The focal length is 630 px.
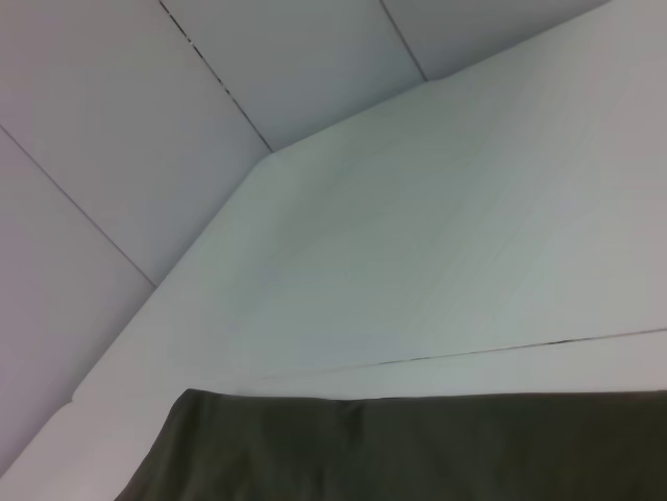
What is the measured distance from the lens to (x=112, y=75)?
1030 mm

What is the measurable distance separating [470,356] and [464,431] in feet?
0.23

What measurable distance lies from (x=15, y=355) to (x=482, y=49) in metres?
0.78

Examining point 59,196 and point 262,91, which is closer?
point 59,196

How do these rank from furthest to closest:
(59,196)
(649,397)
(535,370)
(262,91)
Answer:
(262,91)
(59,196)
(535,370)
(649,397)

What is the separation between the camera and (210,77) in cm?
116.4

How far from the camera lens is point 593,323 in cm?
40.9

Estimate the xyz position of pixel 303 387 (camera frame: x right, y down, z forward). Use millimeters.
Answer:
(-31, 117, 551)

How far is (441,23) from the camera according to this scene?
0.91 meters

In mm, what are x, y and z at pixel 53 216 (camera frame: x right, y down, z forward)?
(-422, -54, 942)

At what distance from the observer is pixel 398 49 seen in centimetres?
97.3

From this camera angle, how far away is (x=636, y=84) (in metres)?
0.61

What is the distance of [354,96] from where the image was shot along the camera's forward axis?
1073mm

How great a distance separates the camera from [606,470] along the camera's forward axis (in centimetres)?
32.3

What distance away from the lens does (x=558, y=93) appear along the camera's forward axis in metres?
0.69

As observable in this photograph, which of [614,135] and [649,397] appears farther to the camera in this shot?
[614,135]

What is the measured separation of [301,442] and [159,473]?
153 millimetres

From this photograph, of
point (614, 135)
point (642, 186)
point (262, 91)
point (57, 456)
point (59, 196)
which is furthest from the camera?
point (262, 91)

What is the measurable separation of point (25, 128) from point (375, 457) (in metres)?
0.76

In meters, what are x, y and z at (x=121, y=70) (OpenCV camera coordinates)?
(-0.357, -0.299, 1.043)

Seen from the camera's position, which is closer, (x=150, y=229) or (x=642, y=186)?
(x=642, y=186)

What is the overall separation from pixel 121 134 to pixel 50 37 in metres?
0.17

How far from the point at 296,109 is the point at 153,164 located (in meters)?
0.27
